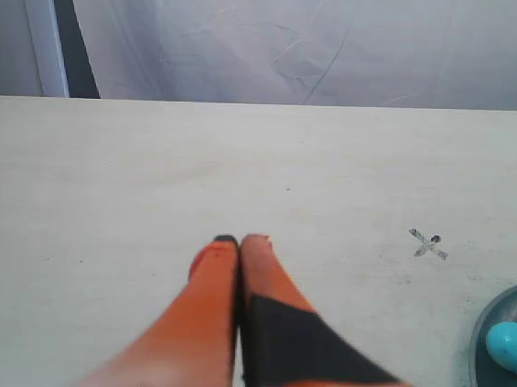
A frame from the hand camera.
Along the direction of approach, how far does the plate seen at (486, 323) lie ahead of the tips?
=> about 160 mm
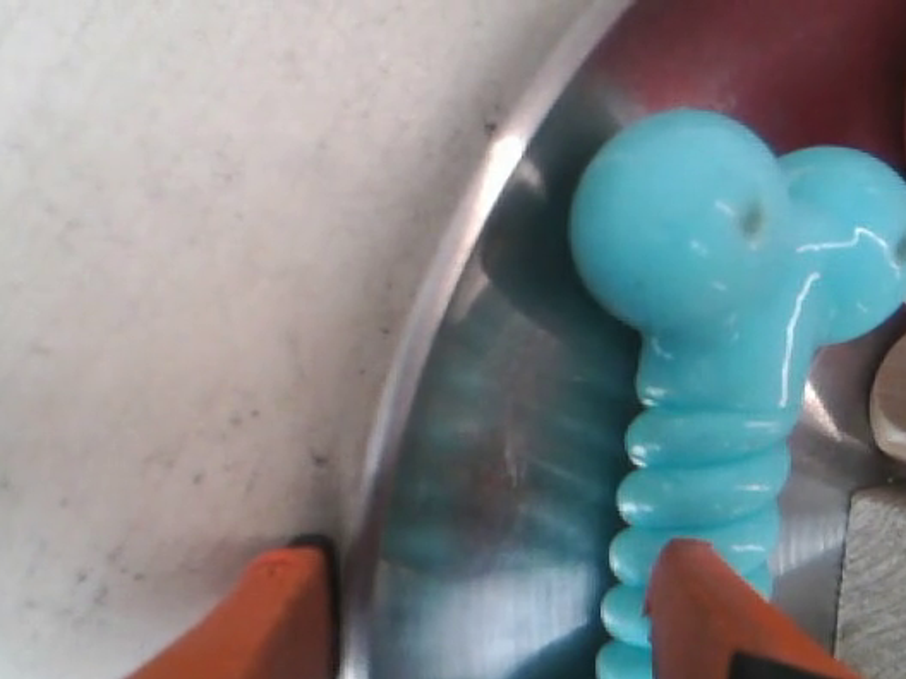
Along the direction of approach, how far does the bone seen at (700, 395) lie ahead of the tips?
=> about 7 mm
